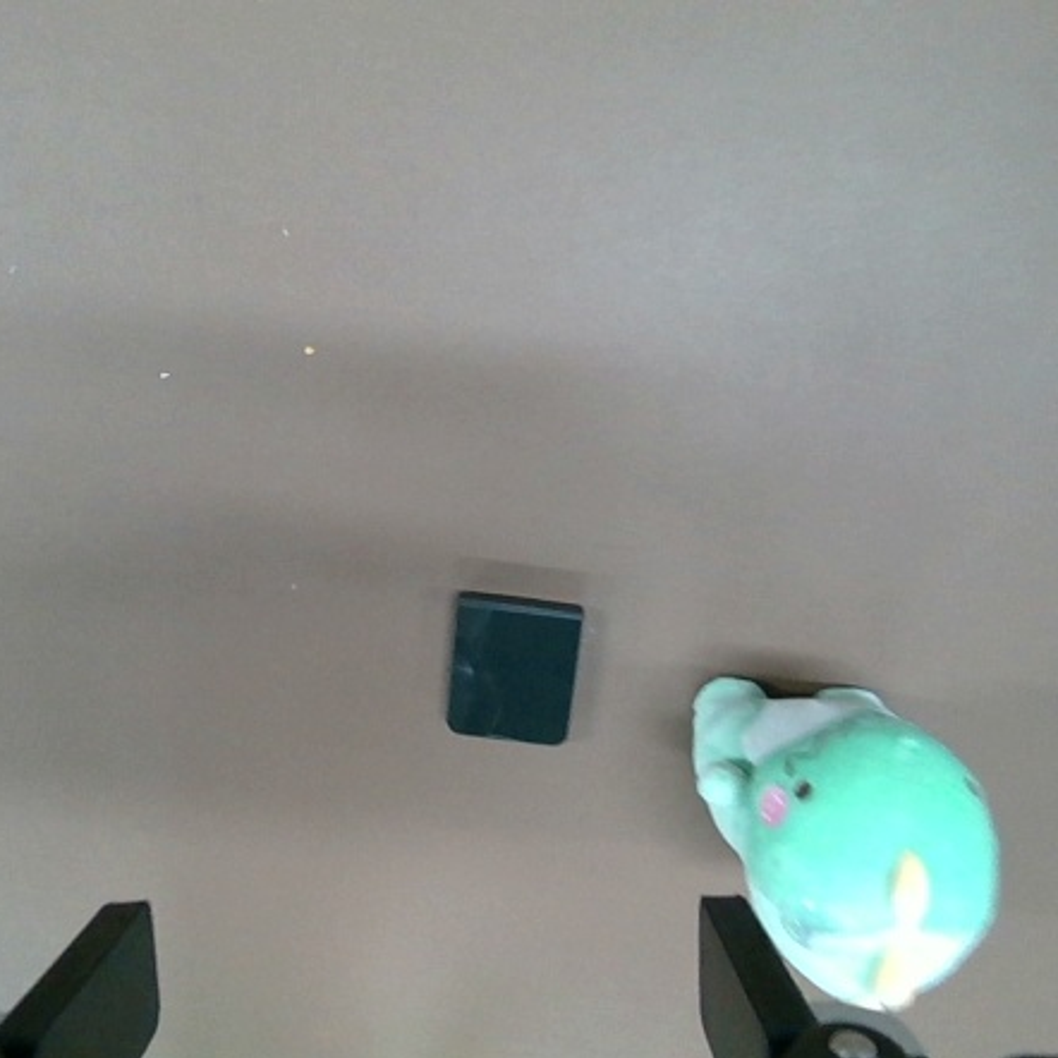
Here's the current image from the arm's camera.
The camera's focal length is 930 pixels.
Input: How long is it, the plush toy? Answer in a sentence.
Output: The longest measurement of the plush toy is around 13.9 centimetres.
Input: the plush toy how wide
Answer in a sentence.
Output: The physical width of the plush toy comes out to 9.8 centimetres.
Input: Depth reading at the plush toy? Answer in a sentence.
Output: The distance between the lens and the plush toy is 36.2 centimetres.
